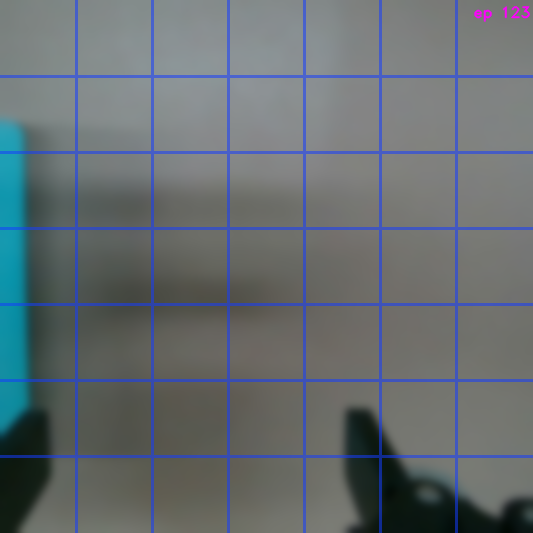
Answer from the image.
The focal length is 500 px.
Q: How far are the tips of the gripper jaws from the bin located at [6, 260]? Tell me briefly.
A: approx 298 mm
